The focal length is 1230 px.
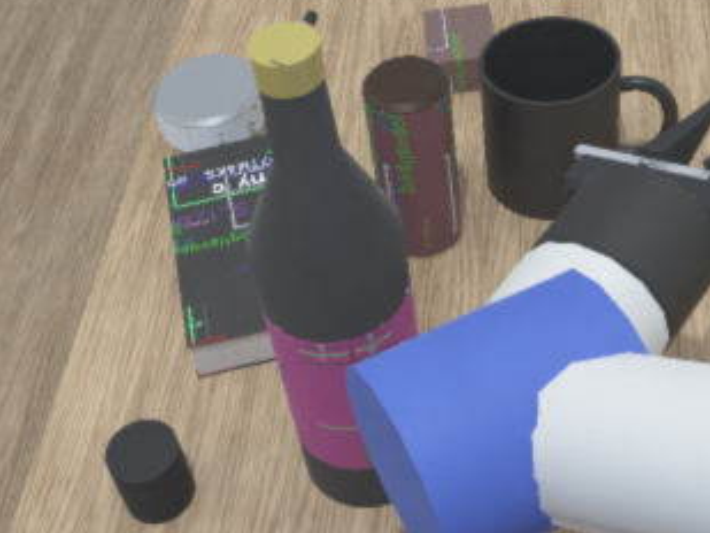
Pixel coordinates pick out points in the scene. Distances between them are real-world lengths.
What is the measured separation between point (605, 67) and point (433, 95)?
147 mm

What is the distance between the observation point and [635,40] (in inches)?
37.02

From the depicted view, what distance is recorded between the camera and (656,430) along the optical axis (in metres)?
0.43

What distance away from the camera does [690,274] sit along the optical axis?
520 mm

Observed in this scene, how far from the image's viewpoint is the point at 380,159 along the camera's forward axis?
0.76m

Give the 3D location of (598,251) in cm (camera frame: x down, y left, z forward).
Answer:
(-0.7, -10.0, 51.0)

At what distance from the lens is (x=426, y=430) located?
1.487ft

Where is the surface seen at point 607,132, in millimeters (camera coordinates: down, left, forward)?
(-86, -160, 787)

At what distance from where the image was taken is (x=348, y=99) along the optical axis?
36.88 inches

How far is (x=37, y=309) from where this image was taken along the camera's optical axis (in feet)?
5.72

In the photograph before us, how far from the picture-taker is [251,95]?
2.958ft

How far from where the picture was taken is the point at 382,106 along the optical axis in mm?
726

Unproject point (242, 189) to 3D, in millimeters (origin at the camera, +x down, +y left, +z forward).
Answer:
(-53, 78, 840)
